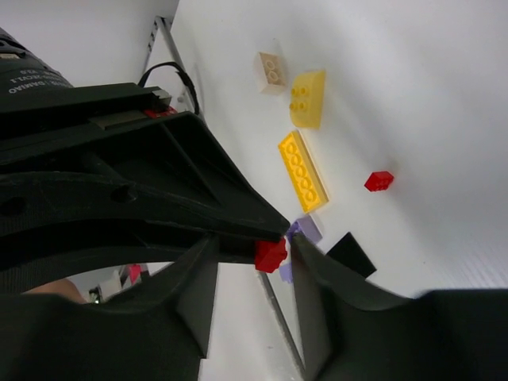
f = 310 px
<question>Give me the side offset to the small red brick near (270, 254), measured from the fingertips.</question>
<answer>right: 0.3in</answer>
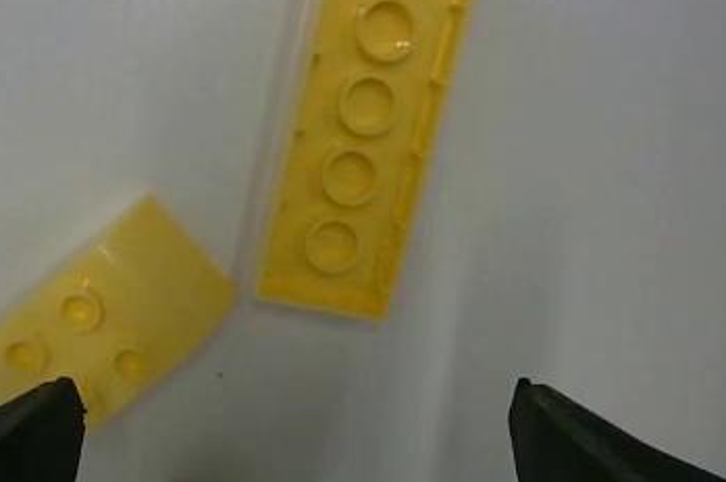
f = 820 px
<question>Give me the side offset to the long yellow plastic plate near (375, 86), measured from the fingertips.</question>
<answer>right: 0.7in</answer>
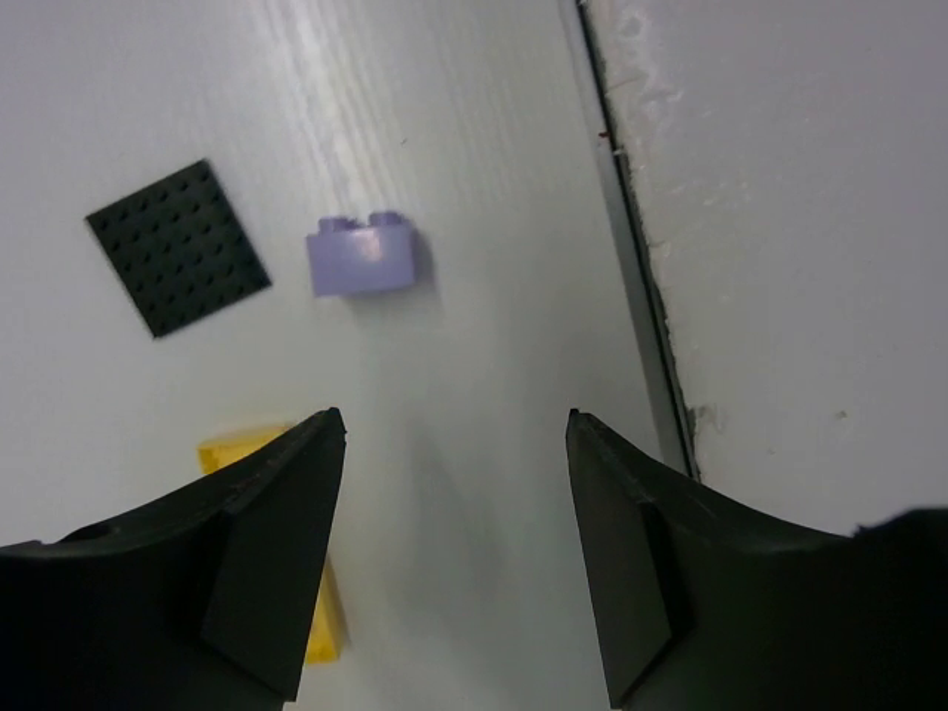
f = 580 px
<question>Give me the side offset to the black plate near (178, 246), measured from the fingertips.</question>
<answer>left: 3.9in</answer>
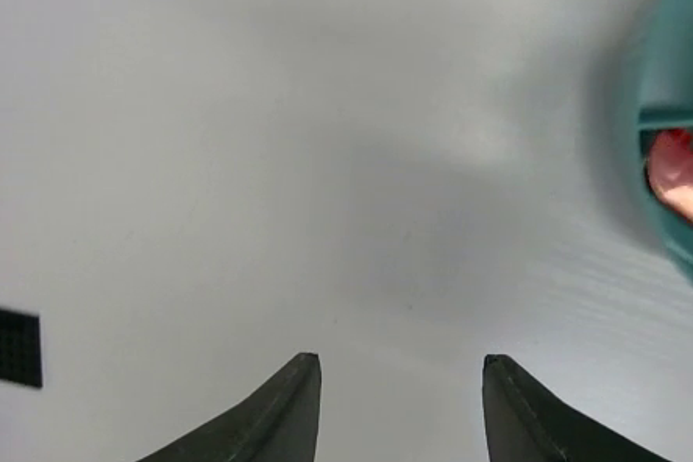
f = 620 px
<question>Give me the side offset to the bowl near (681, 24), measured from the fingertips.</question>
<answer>right: 4.2in</answer>
